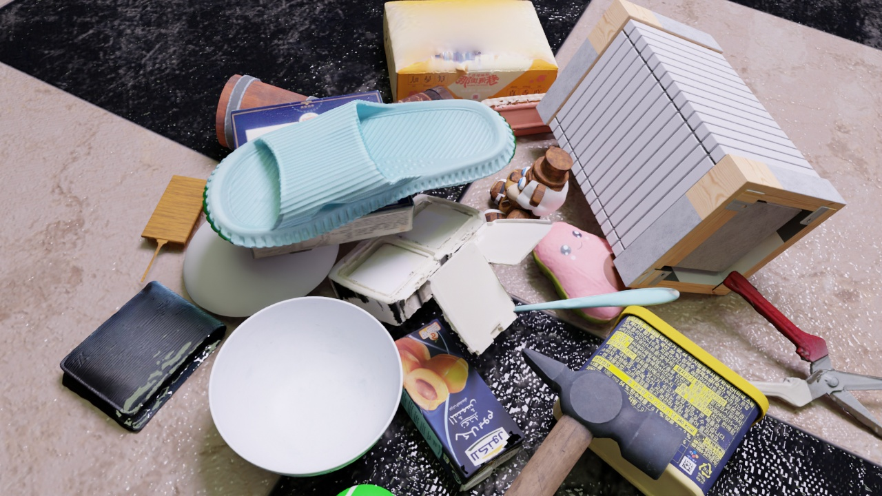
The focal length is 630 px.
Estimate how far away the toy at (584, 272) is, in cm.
61.6
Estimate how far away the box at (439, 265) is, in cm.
56.8
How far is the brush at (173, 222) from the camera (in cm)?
62.8
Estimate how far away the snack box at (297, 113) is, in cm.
57.9
